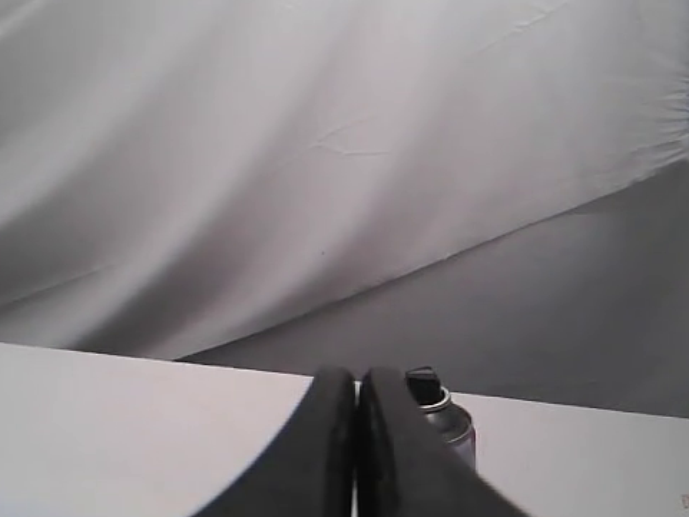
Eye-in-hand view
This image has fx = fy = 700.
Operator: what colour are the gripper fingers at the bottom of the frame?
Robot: The gripper fingers are black.
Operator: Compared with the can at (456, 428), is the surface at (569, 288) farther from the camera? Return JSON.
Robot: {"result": true}
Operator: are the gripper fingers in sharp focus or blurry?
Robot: blurry
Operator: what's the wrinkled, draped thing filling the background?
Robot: a fabric sheet or curtain
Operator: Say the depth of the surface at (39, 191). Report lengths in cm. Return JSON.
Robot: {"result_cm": 117.0}
